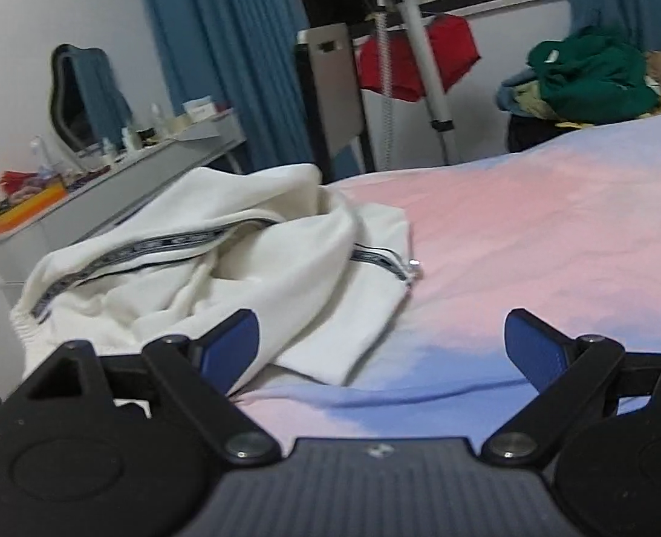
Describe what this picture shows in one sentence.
A black gripper with blue pads faces a bed with a pink and blue cover and a crumpled white garment on it, with a dressing table, blue curtains, a chair and piled clothes in the background.
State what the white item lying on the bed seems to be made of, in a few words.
Soft woven fabric
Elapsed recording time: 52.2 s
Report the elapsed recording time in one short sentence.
The elapsed recording time is 52.2 s.
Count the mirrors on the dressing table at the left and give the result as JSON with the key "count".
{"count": 1}
Is the red garment seen at x=452, y=49 nearer to the camera than point x=192, y=238, or the other way round?
Point x=192, y=238.
